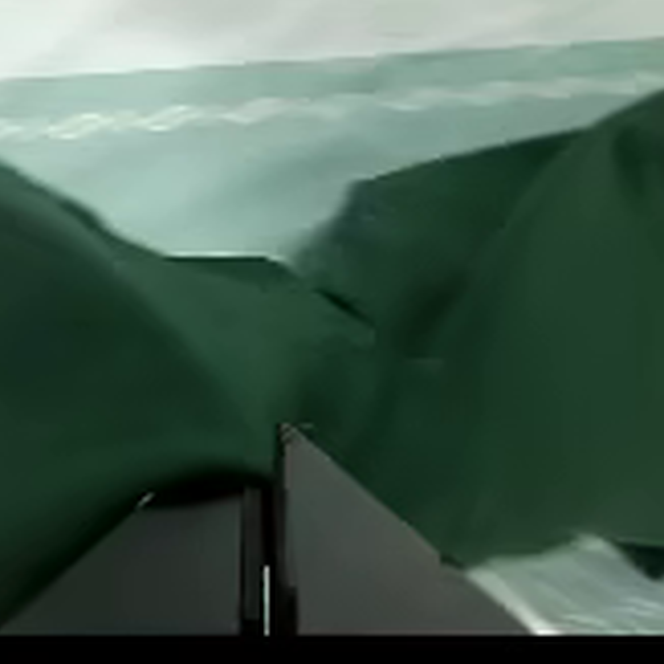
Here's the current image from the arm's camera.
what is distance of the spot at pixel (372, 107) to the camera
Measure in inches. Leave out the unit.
15.4

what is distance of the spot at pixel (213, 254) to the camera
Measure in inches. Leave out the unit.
14.5

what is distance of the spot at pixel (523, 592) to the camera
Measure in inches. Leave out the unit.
16.4

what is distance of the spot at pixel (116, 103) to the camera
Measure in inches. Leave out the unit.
14.1

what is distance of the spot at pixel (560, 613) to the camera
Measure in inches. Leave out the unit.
16.6

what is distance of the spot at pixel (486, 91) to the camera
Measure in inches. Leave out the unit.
16.0

